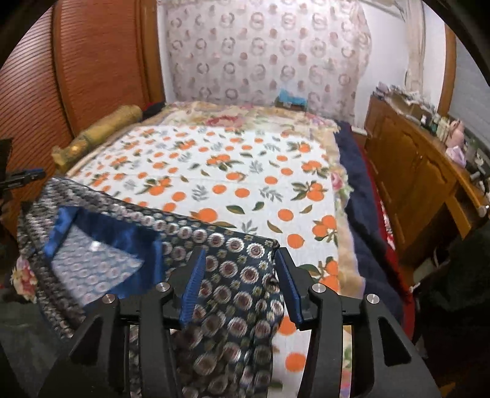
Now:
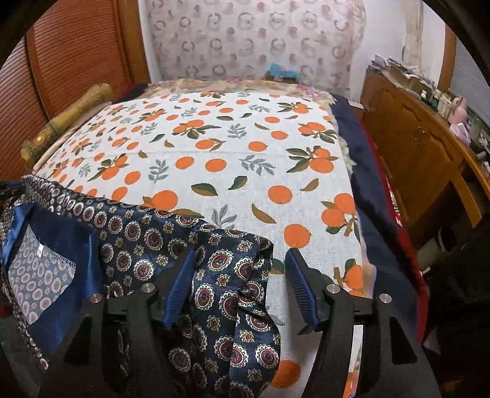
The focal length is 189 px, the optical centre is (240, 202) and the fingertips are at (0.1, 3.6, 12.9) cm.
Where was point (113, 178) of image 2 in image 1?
[161, 195]
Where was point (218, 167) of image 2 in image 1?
[244, 194]
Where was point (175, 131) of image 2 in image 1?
[208, 162]
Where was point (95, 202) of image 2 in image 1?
[151, 212]
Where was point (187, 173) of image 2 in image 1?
[222, 197]
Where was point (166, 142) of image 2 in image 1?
[202, 171]
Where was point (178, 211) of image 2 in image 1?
[218, 223]
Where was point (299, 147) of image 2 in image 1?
[300, 181]
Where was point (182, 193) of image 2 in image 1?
[220, 211]
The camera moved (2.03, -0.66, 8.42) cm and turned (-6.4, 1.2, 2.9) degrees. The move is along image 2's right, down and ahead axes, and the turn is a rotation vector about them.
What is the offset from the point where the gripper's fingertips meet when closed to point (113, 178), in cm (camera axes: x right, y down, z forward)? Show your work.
Match in image 1: (161, 195)
Lens distortion: too large to triangulate
Estimated depth: about 18.3 cm
Right of the camera: about -15.0 cm
Down from the camera: about -2.8 cm
From the fingertips = (right, down, depth) - fingertips = (-15.0, -2.8, 18.3) - (0.1, 3.6, 12.9) = (-15.1, -6.4, 5.4) cm
Between the fingers? no
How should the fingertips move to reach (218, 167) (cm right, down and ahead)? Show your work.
Match in image 1: (244, 194)
Lens distortion: small
Without the rotation = (244, 194) rotated by (6.4, -1.2, -2.9) degrees = (239, 173)
Shift in x = 239 - 218 = 21 px
Pixels from centre = 239 - 240 = -1 px
Depth = (focal length * move right - pixels from centre * move ahead) / shift = (189 * 2.03 - (-1) * 8.42) / 21 = (383.67 - (-8.42)) / 21 = 392.09 / 21 = 18.7 cm
Right of the camera = (x - centre x) * depth / focal length = (218 - 240) * 18.7 / 189 = -2.2 cm
Down from the camera = (y - centre y) * depth / focal length = (167 - 202) * 18.7 / 189 = -3.5 cm
From the fingertips = (right, down, depth) - fingertips = (-2.2, -3.5, 18.7) - (0.1, 3.6, 12.9) = (-2.3, -7.1, 5.8) cm
Between the fingers? no
